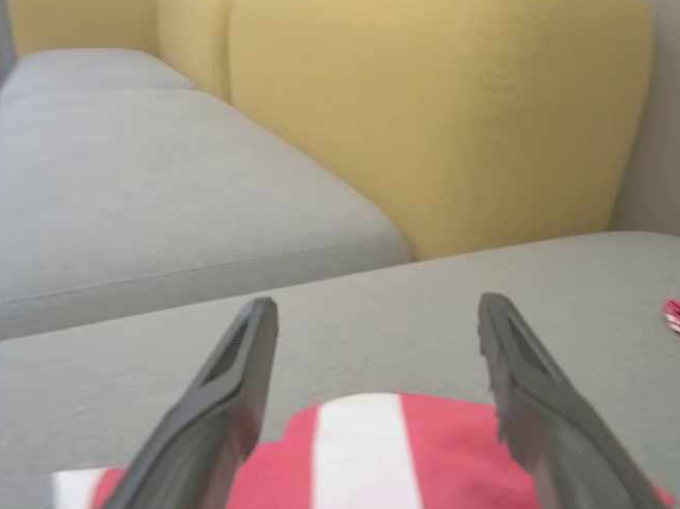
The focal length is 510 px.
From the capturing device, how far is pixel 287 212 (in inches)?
25.81

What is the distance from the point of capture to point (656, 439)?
0.902ft

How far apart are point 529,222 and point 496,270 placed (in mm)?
238

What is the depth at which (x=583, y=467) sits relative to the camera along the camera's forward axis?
0.064 m

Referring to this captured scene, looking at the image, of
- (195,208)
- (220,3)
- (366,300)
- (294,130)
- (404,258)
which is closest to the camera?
(366,300)

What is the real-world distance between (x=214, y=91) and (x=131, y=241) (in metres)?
1.228

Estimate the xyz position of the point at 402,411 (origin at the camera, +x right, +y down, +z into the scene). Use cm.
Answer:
(2.8, 6.9, 21.9)

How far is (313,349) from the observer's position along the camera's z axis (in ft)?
1.146

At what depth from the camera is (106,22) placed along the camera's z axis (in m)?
2.488

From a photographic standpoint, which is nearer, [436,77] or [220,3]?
[436,77]

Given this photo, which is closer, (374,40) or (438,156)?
(438,156)

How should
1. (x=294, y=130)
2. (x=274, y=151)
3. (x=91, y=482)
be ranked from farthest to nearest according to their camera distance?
(x=294, y=130), (x=274, y=151), (x=91, y=482)

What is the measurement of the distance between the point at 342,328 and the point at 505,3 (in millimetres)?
439

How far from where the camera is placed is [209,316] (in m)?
0.403

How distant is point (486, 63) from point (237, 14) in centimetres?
99.3

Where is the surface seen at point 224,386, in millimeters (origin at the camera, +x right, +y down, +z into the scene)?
(-18, 21, 81)

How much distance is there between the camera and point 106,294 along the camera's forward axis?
52.3 centimetres

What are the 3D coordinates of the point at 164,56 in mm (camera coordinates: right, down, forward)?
(-833, -946, 2501)

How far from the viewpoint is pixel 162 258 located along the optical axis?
55.8 centimetres

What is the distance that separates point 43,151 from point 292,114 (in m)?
0.482

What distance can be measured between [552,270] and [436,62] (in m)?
0.323

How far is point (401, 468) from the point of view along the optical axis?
0.612ft

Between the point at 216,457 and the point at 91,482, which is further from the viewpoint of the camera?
the point at 91,482
